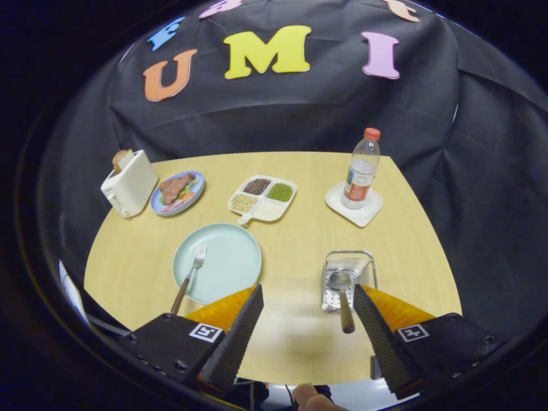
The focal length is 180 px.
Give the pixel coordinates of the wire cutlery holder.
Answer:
(349, 278)

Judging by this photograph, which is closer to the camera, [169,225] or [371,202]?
[371,202]

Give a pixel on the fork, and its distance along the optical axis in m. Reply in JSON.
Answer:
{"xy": [189, 277], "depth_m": 0.325}

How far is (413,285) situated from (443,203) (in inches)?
28.12

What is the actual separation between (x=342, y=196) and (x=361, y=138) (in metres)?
0.440

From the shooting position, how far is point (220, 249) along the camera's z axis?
0.392 metres

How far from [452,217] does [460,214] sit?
5.6cm

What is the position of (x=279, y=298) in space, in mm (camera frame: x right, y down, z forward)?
(2, 194, 299)

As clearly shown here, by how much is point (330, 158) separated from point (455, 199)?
655mm

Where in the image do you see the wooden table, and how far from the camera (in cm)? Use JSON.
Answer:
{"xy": [297, 240], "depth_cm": 39.3}

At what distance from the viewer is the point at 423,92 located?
42.5cm

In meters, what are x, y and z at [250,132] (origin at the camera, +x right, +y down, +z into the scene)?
(-0.117, -0.364, 0.751)

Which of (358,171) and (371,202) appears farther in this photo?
(371,202)

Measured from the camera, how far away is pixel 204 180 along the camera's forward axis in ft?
2.024

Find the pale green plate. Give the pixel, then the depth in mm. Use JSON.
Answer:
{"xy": [218, 269], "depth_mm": 356}

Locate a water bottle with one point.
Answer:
[361, 168]

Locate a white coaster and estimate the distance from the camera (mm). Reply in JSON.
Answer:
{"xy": [355, 208], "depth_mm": 424}

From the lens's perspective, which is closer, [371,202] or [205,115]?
[371,202]

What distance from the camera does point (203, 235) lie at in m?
0.417

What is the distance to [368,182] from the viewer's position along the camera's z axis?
1.185 feet

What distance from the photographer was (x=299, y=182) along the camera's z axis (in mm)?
549

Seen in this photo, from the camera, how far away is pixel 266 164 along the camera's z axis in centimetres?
65.0

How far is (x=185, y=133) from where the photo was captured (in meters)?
0.751
